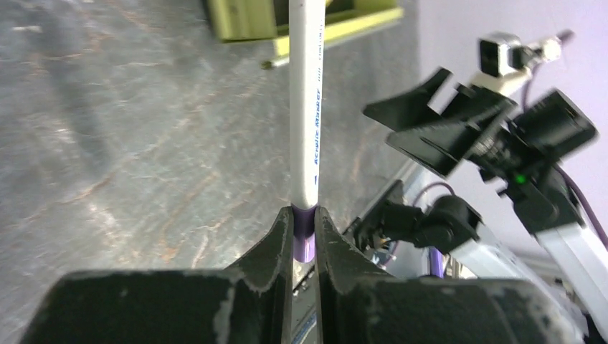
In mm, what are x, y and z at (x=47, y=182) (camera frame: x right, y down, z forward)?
(-138, 5, 162)

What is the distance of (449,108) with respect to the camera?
15.41 inches

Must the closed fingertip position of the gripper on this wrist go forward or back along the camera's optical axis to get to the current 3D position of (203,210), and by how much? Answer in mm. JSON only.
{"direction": "forward", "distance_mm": 95}

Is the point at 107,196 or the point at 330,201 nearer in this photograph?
the point at 107,196

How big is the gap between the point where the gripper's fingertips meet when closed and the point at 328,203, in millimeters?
258

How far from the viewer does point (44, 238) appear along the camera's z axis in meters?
0.163

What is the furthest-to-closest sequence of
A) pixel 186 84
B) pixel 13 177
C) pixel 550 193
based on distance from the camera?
pixel 550 193, pixel 186 84, pixel 13 177

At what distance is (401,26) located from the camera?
556 mm

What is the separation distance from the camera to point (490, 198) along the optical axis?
73.7 centimetres

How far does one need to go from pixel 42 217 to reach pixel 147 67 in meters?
0.105

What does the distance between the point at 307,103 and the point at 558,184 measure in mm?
394

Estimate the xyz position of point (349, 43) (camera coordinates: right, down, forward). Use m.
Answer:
(0.053, -0.170, 0.405)

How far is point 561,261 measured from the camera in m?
0.394

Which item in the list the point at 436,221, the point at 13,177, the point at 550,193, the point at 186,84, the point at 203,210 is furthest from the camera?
the point at 436,221

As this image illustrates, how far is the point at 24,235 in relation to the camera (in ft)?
0.513

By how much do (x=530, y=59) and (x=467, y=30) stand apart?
33.5 cm

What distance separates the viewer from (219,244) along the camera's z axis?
0.262 meters

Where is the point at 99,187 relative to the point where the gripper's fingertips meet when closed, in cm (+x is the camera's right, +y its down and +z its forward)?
(-12.2, -1.0, 3.3)

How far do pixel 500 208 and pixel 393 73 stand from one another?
17.49 inches

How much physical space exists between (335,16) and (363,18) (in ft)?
0.257

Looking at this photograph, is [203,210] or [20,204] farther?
[203,210]

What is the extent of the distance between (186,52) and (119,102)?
60mm

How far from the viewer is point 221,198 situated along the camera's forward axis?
0.258 m

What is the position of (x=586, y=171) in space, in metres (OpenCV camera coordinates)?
(0.550, -0.003, 0.607)

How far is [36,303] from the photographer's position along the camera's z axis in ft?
0.537

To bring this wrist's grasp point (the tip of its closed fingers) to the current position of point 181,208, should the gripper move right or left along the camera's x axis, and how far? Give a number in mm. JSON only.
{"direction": "left", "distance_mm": 93}

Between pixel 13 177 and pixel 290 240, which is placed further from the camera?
pixel 13 177
